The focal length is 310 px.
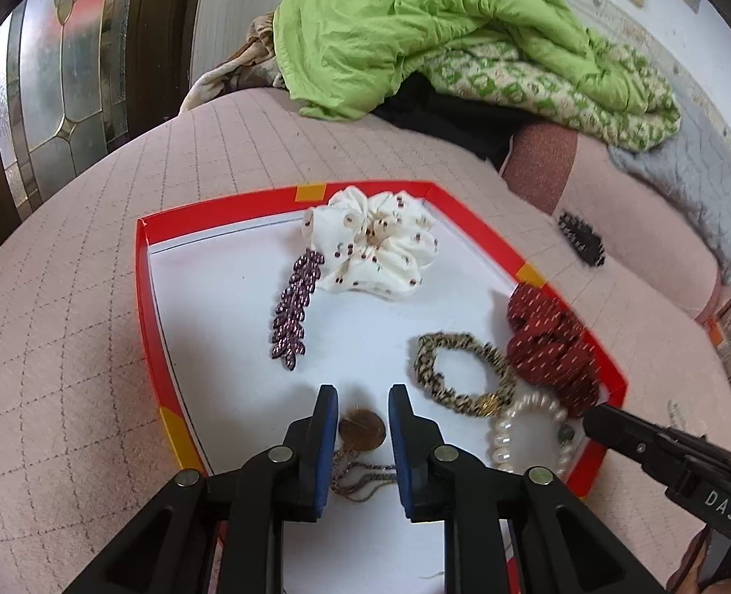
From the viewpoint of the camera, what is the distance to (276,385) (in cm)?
13.5

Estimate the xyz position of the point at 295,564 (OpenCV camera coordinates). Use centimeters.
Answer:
(-2.8, 10.4, 8.4)

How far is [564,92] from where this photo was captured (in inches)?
14.36

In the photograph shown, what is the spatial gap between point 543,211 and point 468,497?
1.825 ft

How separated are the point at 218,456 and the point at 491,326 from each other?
0.187 metres

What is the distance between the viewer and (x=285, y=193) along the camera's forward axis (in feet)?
0.681

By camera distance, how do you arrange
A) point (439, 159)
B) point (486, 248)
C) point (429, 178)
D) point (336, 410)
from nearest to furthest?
point (336, 410), point (486, 248), point (429, 178), point (439, 159)

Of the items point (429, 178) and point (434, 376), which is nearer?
point (434, 376)

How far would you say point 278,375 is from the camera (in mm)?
139

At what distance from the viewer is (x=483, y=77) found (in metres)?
0.392

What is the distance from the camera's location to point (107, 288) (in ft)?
0.476

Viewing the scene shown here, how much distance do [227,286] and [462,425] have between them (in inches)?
5.94

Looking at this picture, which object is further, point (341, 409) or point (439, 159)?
point (439, 159)

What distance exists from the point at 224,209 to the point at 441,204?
0.200 metres

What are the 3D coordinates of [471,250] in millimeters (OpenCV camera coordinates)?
(96, -43, 267)

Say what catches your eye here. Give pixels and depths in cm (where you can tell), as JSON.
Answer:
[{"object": "glass-panelled door", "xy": [60, 89]}, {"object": "leopard hair tie", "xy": [460, 373]}, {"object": "round brown pendant", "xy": [362, 431], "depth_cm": 12.2}, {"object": "purple beaded hair clip", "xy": [296, 310], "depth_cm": 15.3}, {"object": "red-rimmed tray", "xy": [145, 300], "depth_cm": 12.5}, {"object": "dark red dotted scrunchie", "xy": [551, 348], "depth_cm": 17.1}]

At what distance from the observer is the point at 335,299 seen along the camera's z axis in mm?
180

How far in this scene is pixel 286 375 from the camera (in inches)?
5.51
